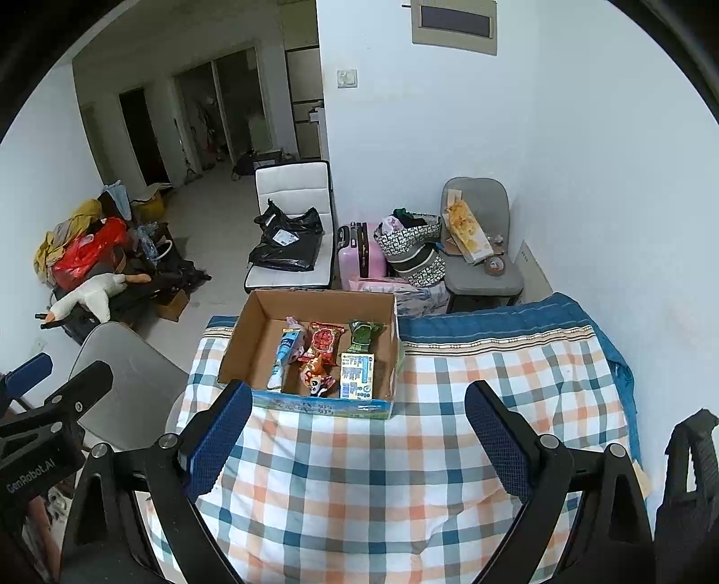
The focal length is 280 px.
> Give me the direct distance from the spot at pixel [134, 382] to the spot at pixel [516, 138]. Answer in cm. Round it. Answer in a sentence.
The distance from the spot at pixel [134, 382] to the spot at pixel [516, 138] is 191 centimeters.
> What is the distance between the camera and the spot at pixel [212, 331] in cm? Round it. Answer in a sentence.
From the lens, the spot at pixel [212, 331] is about 70 centimeters away.
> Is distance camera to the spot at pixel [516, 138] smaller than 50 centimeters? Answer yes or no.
no
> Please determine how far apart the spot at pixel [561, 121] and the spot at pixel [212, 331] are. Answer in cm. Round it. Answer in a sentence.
The estimated distance from the spot at pixel [212, 331] to the spot at pixel [561, 121] is 146 centimeters.
